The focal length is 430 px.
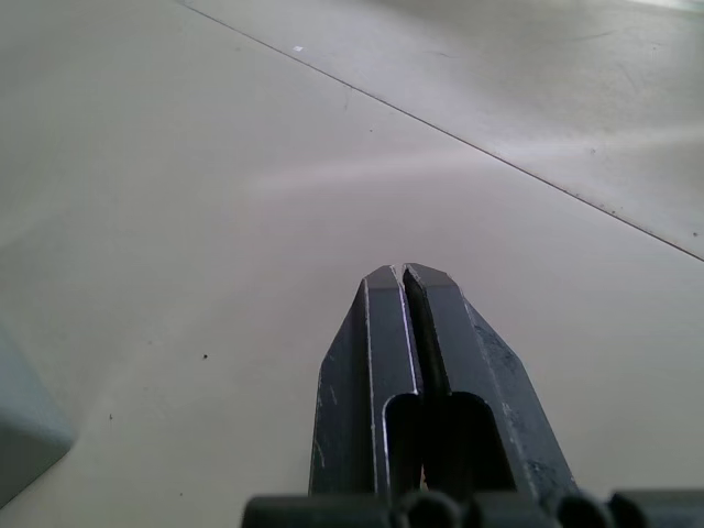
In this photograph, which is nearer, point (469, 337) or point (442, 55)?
point (469, 337)

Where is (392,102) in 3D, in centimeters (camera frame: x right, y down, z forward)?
(2.2, -8.4, 22.9)

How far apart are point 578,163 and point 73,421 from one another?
0.773ft

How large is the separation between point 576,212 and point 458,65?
121 millimetres

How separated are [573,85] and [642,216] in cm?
10.2

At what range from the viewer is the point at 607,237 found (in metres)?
0.18

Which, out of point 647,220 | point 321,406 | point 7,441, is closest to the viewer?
point 321,406

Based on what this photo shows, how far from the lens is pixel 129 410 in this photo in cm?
14.0

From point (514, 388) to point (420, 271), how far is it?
2.9 cm

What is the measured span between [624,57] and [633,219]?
13.8cm

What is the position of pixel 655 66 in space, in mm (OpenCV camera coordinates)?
(182, -116, 254)

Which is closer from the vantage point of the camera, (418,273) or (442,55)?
(418,273)

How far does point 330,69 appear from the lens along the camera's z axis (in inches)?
9.60

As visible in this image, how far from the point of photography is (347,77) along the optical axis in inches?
9.43

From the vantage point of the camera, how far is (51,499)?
128 millimetres

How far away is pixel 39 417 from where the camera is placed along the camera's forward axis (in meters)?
0.13

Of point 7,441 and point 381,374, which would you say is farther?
point 7,441

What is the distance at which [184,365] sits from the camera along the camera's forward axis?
0.15 metres

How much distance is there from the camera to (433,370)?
0.06 meters

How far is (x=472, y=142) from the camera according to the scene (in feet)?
0.70

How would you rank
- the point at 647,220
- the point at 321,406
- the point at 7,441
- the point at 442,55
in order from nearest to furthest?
the point at 321,406
the point at 7,441
the point at 647,220
the point at 442,55

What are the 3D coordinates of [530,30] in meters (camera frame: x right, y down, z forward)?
(0.117, -0.150, 0.278)

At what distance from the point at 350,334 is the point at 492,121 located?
19.1 cm
